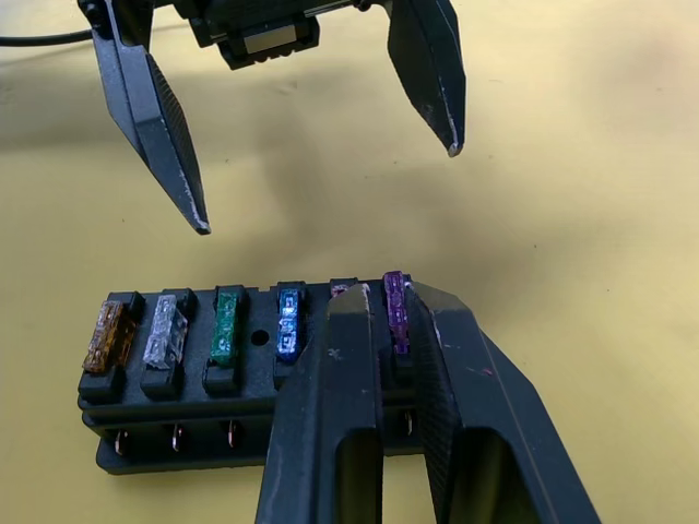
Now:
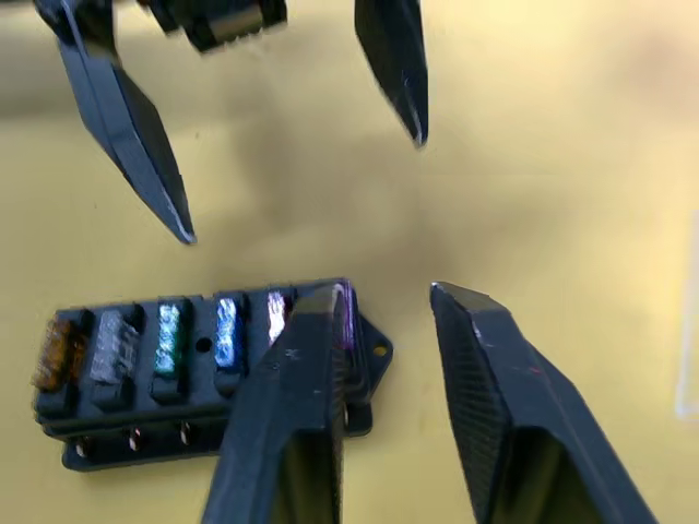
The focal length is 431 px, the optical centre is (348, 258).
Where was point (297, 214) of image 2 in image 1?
[326, 231]
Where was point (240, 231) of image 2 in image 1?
[272, 248]
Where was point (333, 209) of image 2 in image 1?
[361, 226]
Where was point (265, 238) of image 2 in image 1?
[296, 254]
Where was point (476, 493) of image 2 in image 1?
on the gripper
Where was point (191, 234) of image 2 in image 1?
moved
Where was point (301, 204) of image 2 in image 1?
[330, 222]
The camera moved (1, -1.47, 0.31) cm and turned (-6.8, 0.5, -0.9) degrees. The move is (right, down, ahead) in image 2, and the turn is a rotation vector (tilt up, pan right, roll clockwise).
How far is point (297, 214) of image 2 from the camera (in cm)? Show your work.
In image 1: (326, 231)
Lens distortion: small
With the camera's turn undone = (326, 231) rotated by (6.8, -0.5, 0.9) degrees = (323, 179)
Shift in y = 179 - 214 = -35 px
Pixels from centre = 179 - 258 = -79 px
Depth = (focal length * move down - pixels from centre * move ahead) / shift = (431 * (-1.47) - (-79) * 0.31) / (-35) = (-633.57 - (-24.49)) / (-35) = -609.08 / (-35) = 17.4 cm
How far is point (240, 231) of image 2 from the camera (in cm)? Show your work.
In image 1: (272, 248)
Lens distortion: small
With the camera's turn undone = (272, 248) rotated by (6.8, -0.5, 0.9) degrees = (268, 195)
Shift in y = 195 - 231 = -36 px
Pixels from centre = 195 - 258 = -63 px
Depth = (focal length * move down - pixels from centre * move ahead) / shift = (431 * (-1.47) - (-63) * 0.31) / (-36) = (-633.57 - (-19.53)) / (-36) = -614.04 / (-36) = 17.1 cm
